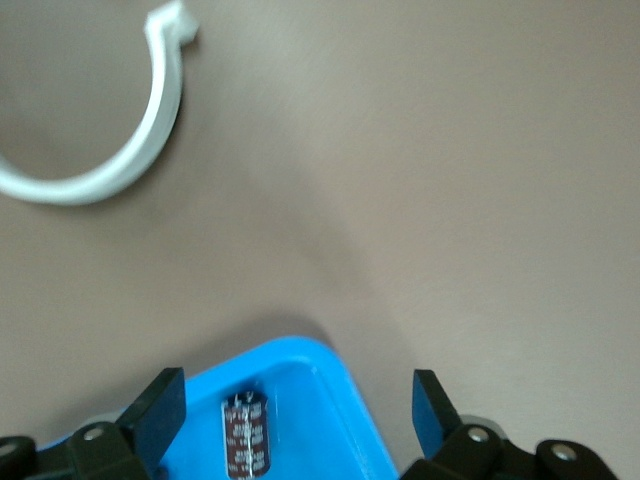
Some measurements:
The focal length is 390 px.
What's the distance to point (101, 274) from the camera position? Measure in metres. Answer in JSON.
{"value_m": 0.272}
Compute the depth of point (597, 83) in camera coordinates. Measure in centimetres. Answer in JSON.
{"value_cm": 24.6}
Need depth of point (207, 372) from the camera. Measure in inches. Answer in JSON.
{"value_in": 9.1}
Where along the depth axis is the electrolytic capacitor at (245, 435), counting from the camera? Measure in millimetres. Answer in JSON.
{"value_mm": 236}
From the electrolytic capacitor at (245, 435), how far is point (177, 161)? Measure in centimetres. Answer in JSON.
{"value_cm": 18.5}
